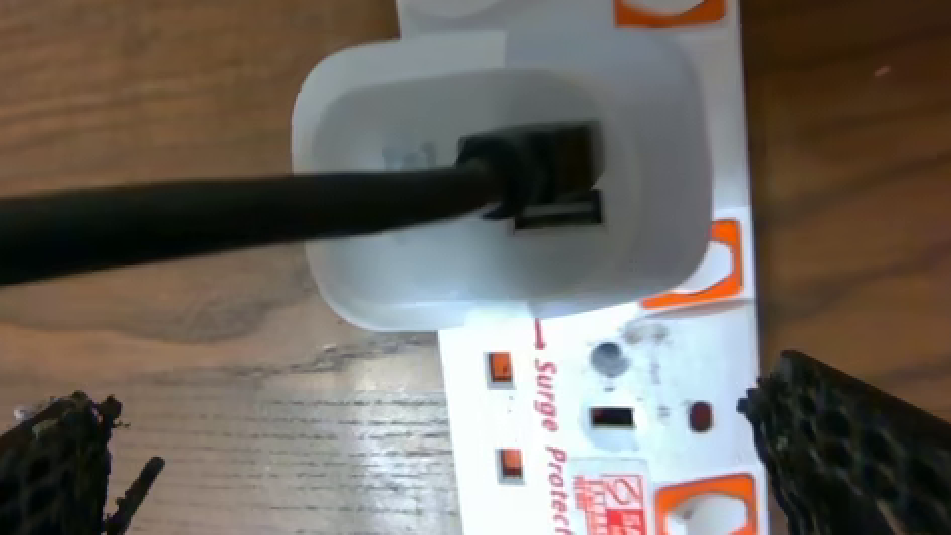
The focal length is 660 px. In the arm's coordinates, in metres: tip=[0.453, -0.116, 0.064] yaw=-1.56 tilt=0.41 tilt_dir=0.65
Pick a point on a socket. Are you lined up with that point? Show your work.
Socket: at (654, 419)
Going straight down, the gripper lands at: (464, 334)
Offset right in the image ≈ 0.040 m
Offset up in the image ≈ -0.014 m
Image right, in the arm's axes = (cos(yaw), sin(yaw)) = (cos(-1.56), sin(-1.56)) = (0.011, -1.000)
Image up, in the arm's axes = (-sin(yaw), cos(yaw)) = (1.000, 0.011)
Move = offset right · image right + offset up · image up = 0.040 · (0.011, -1.000) + (-0.014) · (1.000, 0.011) = (-0.014, -0.040) m
Goal = tip + move = (0.453, -0.116) + (-0.014, -0.040) = (0.439, -0.156) m
Distance to move = √((-0.014)² + (-0.040)²) = 0.042 m
Lined up (within 0.02 m)? 0.042 ≥ 0.02, so no
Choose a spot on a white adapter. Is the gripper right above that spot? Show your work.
White adapter: at (525, 272)
Going straight down, the gripper lands at: (464, 334)
Offset right in the image ≈ 0.016 m
Offset up in the image ≈ 0.022 m
Image right, in the arm's axes = (cos(yaw), sin(yaw)) = (cos(-1.56), sin(-1.56)) = (0.011, -1.000)
Image up, in the arm's axes = (-sin(yaw), cos(yaw)) = (1.000, 0.011)
Move = offset right · image right + offset up · image up = 0.016 · (0.011, -1.000) + 0.022 · (1.000, 0.011) = (0.022, -0.016) m
Goal = tip + move = (0.453, -0.116) + (0.022, -0.016) = (0.475, -0.132) m
Distance to move = √(0.022² + (-0.016)²) = 0.027 m
Lined up (within 0.02 m)? 0.027 ≥ 0.02, so no
